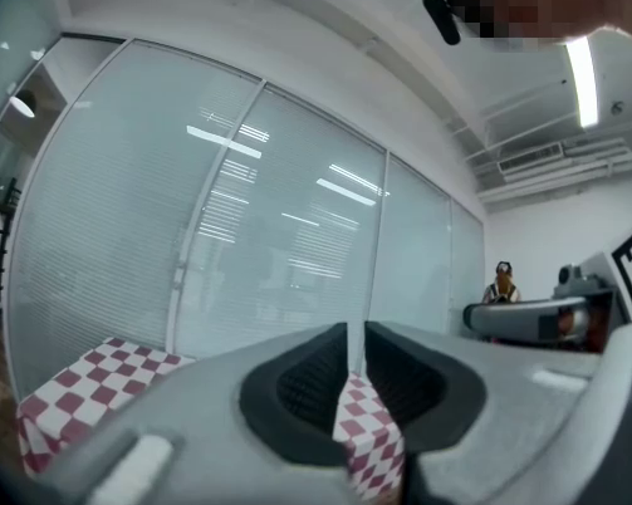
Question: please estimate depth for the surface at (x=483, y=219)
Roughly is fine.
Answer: Close to 88 in.

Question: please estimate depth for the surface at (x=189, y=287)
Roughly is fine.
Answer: Close to 34 in.

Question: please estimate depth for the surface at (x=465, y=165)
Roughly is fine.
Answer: Close to 83 in.

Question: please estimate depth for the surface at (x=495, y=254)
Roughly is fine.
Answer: Close to 85 in.

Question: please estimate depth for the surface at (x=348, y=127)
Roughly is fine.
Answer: Close to 51 in.

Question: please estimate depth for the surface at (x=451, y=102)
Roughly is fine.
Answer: Close to 58 in.

